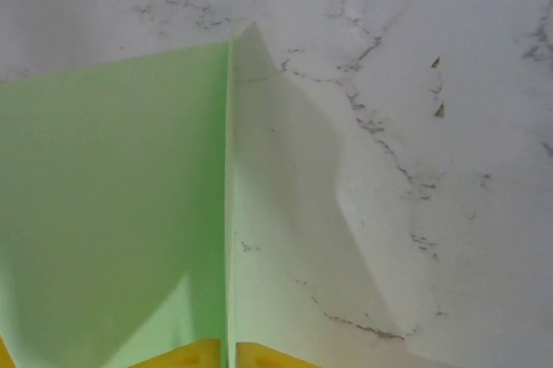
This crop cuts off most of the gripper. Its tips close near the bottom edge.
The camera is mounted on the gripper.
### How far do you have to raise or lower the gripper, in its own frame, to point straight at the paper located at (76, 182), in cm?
up: 2.9 cm

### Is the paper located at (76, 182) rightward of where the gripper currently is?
no

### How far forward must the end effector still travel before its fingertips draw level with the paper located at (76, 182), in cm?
roughly 4.0 cm

